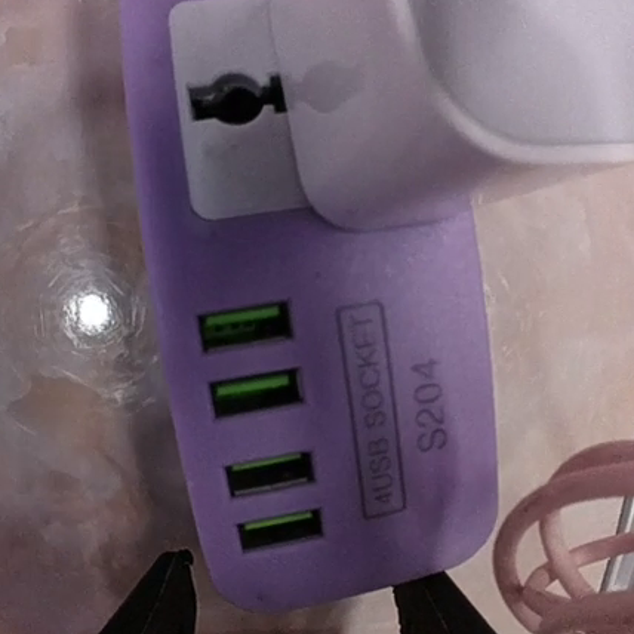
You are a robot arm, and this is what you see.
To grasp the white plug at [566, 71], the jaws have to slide right.
